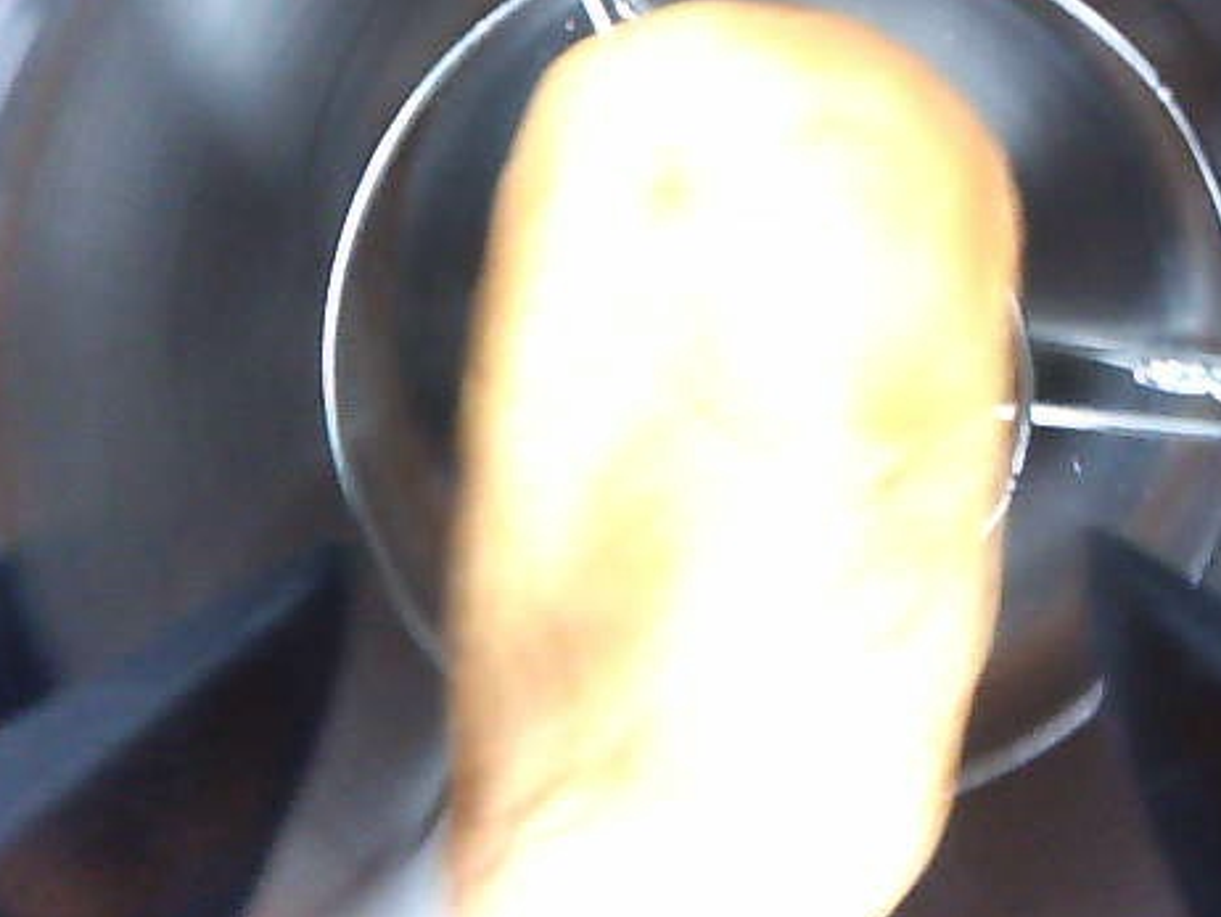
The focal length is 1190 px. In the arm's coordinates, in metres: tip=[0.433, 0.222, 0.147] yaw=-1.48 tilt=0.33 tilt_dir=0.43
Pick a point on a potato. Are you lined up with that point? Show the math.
Potato: at (736, 455)
Spot straight below the gripper: (725, 575)
Gap right in the picture: about 0.003 m
Gap up in the picture: about 0.017 m
Picture right, in the arm's axes = (cos(yaw), sin(yaw)) = (cos(-1.48), sin(-1.48)) = (0.091, -0.996)
Picture up, in the arm's axes = (-sin(yaw), cos(yaw)) = (0.996, 0.091)
Move = gap right * picture right + gap up * picture up = 0.003 * (0.091, -0.996) + 0.017 * (0.996, 0.091) = (0.017, -0.001) m
Target = tip + move = (0.433, 0.222) + (0.017, -0.001) = (0.450, 0.221) m
Distance to move = sqrt(0.017^2 + (-0.001)^2) = 0.017 m
Lined up (within 0.02 m)? 0.017 < 0.02, so yes
